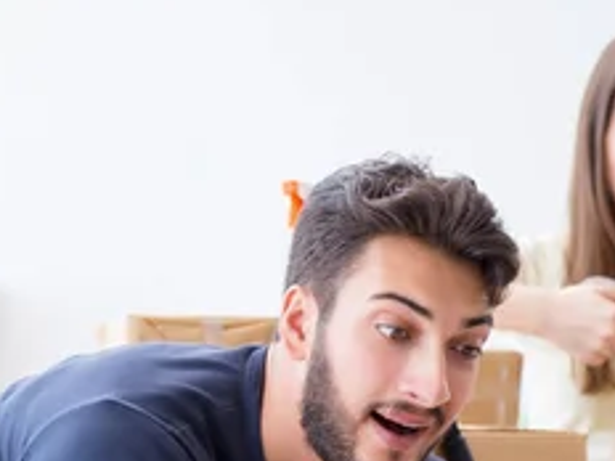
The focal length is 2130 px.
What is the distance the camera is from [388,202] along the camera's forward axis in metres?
1.52

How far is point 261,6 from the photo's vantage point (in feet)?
14.2

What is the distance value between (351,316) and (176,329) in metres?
0.81

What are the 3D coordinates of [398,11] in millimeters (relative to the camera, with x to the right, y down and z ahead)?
(183, -437, 4276)

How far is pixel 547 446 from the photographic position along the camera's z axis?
7.26ft

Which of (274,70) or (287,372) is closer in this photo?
(287,372)

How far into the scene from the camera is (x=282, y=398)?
1565 mm

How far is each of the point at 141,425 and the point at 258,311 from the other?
2821 mm

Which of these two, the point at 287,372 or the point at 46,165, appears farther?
the point at 46,165

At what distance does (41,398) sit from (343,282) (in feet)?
0.76

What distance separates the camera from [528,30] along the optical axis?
422 cm

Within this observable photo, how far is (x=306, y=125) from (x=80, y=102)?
1.57 feet

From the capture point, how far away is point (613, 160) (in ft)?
7.94

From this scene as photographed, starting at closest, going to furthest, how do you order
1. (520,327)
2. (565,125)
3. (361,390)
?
(361,390) → (520,327) → (565,125)

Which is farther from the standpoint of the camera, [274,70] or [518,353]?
[274,70]

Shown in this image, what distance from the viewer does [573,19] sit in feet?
13.8

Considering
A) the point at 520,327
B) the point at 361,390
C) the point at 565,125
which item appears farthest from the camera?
the point at 565,125

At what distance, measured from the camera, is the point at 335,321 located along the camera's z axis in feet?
5.04

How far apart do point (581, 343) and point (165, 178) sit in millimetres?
2184

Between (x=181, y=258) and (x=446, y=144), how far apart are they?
0.59 m

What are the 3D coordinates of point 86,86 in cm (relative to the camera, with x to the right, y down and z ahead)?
(-46, -30, 440)

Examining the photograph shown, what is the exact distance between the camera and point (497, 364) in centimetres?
240

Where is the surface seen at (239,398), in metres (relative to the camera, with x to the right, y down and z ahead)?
(-0.05, 0.12, 1.57)
